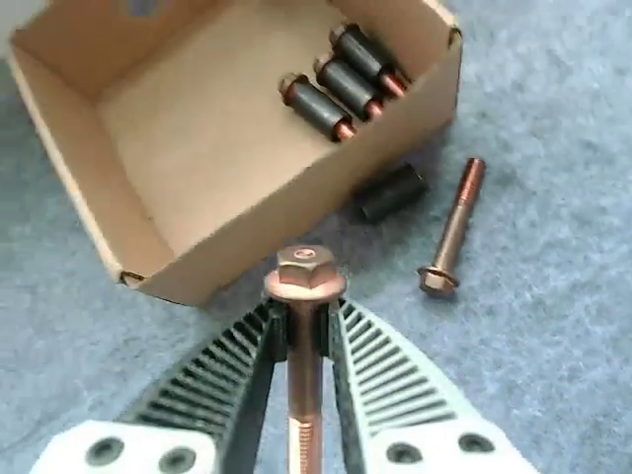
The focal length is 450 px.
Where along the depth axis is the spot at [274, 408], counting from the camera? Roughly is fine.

8 inches

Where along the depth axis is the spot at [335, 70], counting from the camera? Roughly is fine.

10 inches

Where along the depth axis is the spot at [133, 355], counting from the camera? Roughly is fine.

9 inches

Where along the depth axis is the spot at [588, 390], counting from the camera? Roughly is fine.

7 inches

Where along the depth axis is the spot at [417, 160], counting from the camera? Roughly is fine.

9 inches

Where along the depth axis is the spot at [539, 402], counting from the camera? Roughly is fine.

8 inches

